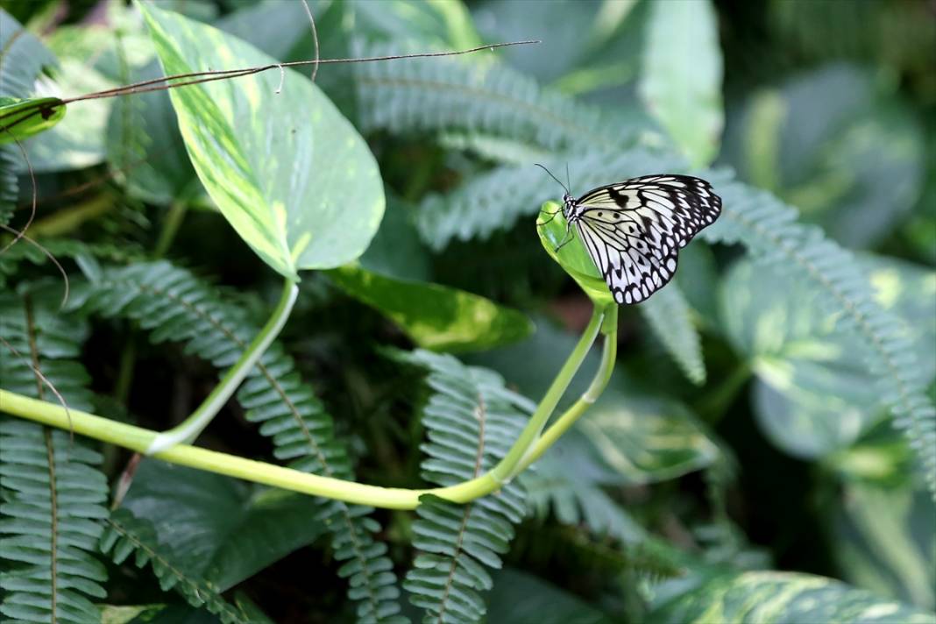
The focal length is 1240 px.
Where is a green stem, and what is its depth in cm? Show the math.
Position in the image: (549, 400)
Edges: (499, 480), (604, 309)
Apparent span = sqrt((604 - 499)**2 + (480 - 309)**2) = 201 px
Physical span ~ 7.7 cm
Distance = focal length * physical span / apparent span = 1240 * 7.7 / 201 = 47.5 cm
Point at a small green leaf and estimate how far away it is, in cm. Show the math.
Position in the image: (221, 521)
Edges: (125, 500), (311, 542)
Apparent span = sqrt((311 - 125)**2 + (542 - 500)**2) = 191 px
Physical span ~ 8.2 cm
Distance = focal length * physical span / apparent span = 1240 * 8.2 / 191 = 53.2 cm
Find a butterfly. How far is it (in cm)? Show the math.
Position in the image: (638, 228)
Edges: (556, 249), (720, 200)
Apparent span = sqrt((720 - 556)**2 + (249 - 200)**2) = 171 px
Physical span ~ 6.8 cm
Distance = focal length * physical span / apparent span = 1240 * 6.8 / 171 = 49.3 cm
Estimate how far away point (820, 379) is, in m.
0.800
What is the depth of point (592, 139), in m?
0.691
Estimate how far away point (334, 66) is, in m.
0.616
